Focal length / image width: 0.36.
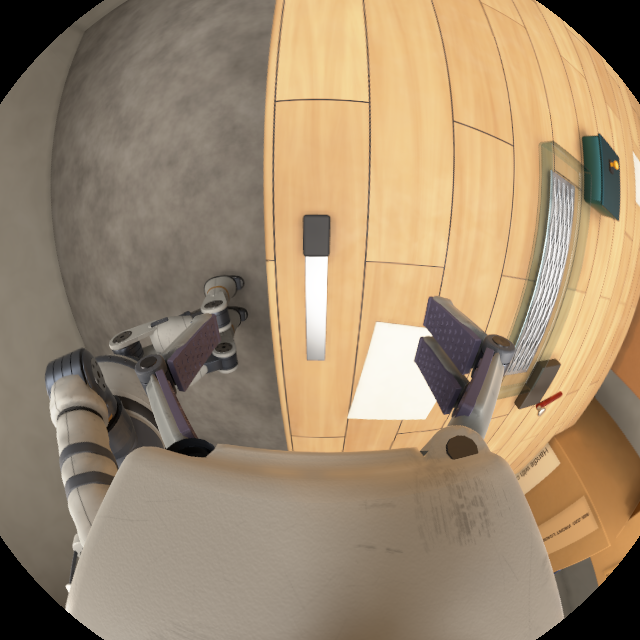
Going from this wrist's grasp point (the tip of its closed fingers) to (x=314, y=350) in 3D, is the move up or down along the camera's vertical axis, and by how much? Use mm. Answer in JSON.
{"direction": "down", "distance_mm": 42}

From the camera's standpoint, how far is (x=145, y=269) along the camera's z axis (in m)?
1.039

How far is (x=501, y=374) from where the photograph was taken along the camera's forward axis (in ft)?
0.213

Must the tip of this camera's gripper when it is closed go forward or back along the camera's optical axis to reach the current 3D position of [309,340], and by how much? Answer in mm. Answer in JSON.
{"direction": "forward", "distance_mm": 221}

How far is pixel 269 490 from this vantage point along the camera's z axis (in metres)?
0.029

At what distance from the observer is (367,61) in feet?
0.540

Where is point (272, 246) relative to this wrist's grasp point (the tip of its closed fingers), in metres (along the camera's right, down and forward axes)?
(-0.062, -0.102, 0.160)

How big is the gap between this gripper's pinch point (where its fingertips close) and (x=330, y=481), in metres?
0.101

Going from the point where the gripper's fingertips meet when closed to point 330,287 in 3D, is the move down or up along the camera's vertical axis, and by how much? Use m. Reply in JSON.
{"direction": "up", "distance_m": 0.050}

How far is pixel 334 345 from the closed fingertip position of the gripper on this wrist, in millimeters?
232

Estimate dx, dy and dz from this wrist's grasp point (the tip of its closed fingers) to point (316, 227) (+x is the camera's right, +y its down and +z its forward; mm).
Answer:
(-4, -119, 141)

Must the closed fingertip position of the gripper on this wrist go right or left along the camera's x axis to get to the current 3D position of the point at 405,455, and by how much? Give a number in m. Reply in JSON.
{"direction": "right", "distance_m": 0.017}

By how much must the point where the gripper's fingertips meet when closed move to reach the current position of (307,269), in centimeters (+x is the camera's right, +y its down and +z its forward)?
(-1.6, -7.2, 17.1)

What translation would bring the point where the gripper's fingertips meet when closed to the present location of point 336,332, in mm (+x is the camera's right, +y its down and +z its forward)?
(25, 14, 218)

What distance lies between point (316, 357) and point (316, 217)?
8.27 inches

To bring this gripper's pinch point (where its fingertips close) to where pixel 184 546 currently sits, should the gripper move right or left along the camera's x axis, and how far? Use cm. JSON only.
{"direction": "left", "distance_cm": 1.9}

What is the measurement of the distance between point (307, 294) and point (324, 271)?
4.0cm

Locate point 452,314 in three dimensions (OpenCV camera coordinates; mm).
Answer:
(63, -3, 98)

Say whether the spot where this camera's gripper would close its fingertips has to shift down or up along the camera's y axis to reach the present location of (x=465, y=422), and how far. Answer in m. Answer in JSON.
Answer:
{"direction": "down", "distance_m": 0.021}

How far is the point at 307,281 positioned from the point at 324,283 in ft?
0.076
